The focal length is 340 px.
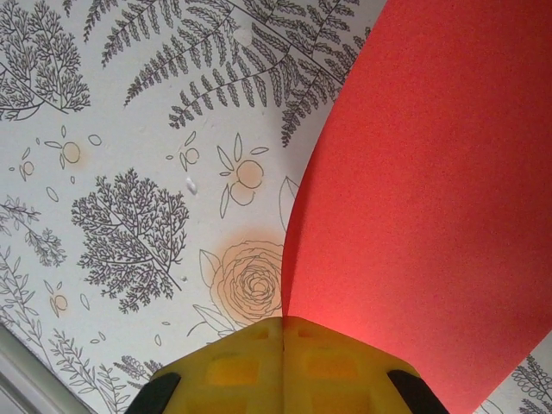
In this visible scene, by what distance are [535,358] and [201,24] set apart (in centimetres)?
16.4

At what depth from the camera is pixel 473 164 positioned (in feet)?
0.349

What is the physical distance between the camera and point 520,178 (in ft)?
0.342

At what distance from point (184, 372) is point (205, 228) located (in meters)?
0.075

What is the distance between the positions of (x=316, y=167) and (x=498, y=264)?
6.8 cm

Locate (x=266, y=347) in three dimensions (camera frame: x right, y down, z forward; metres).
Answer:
(-0.003, 0.031, 0.073)

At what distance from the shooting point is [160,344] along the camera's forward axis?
0.488ft

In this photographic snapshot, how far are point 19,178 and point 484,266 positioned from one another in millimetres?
196

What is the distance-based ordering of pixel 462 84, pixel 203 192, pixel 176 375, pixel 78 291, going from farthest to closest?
1. pixel 78 291
2. pixel 203 192
3. pixel 462 84
4. pixel 176 375

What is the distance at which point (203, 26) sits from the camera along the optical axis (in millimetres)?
122

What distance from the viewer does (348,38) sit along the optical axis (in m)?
0.111

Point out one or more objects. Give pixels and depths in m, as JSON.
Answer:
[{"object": "table", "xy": [129, 172], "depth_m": 0.139}]

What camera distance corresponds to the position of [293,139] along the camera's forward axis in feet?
0.395

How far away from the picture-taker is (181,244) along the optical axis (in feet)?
0.453

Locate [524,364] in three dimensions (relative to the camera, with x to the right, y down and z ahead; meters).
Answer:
(0.083, 0.053, 0.113)

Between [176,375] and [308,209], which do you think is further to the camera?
[308,209]

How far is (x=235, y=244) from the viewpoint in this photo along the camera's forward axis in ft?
0.433

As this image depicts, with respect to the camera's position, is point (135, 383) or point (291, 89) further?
point (135, 383)
